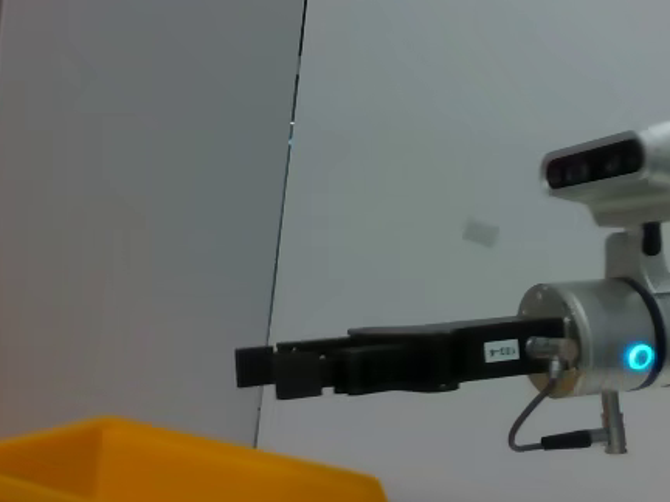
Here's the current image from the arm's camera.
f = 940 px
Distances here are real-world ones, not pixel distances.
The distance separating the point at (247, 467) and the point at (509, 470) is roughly 38.6 cm.
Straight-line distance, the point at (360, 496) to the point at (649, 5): 54.0 cm.
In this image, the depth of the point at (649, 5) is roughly 82.9 cm.
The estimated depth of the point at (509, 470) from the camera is 85.6 cm.
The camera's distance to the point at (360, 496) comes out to 51.0 cm.
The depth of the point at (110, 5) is 64.9 cm.
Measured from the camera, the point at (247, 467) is 53.7 cm away.
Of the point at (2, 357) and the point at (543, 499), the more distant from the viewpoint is the point at (543, 499).
